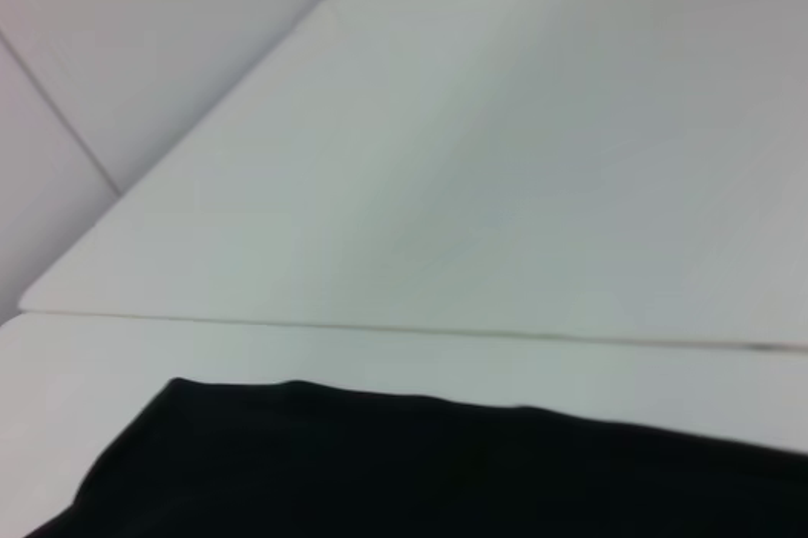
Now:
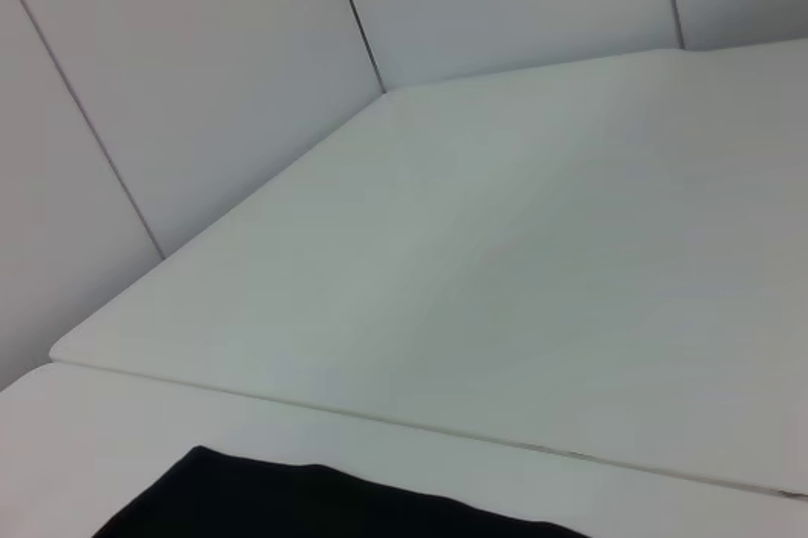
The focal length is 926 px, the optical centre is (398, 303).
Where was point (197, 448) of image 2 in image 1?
[174, 380]
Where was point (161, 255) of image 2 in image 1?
[117, 192]
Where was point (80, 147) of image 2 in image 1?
[15, 90]
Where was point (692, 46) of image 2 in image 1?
out of view
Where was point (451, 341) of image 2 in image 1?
[416, 241]
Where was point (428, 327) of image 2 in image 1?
[392, 230]
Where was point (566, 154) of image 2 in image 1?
[515, 36]
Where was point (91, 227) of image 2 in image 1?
[40, 172]
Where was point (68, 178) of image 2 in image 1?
[8, 124]
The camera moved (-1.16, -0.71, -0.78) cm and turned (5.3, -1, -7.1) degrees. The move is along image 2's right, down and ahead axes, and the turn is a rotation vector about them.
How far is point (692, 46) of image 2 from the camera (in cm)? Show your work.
In image 1: out of view, so can't triangulate
Depth ≈ 95.5 cm
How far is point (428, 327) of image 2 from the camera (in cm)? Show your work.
In image 1: (392, 230)
Lens distortion: small
With the camera's turn undone = (392, 230) rotated by (-5.3, 1, 7.1) degrees = (412, 316)
Disparity in x = 412 - 428 = -16 px
Pixels from centre = 412 - 398 = 14 px
Depth = (focal length · move right - pixels from centre · move ahead) / disparity = (926 · (-1.16) - 14 · (-0.78)) / (-16) = (-1074.16 - (-10.92)) / (-16) = -1063.24 / (-16) = 66.5 cm
